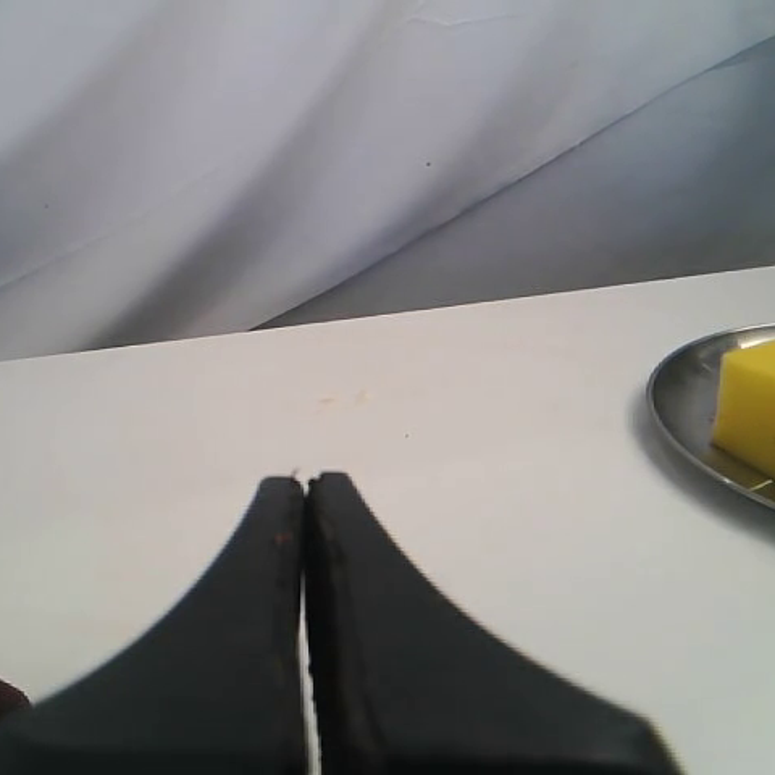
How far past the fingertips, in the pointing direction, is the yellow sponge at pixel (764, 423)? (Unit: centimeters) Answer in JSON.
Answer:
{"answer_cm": 28.6}
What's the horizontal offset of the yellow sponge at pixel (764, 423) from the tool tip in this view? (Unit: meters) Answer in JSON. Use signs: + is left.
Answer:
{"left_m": -0.247}
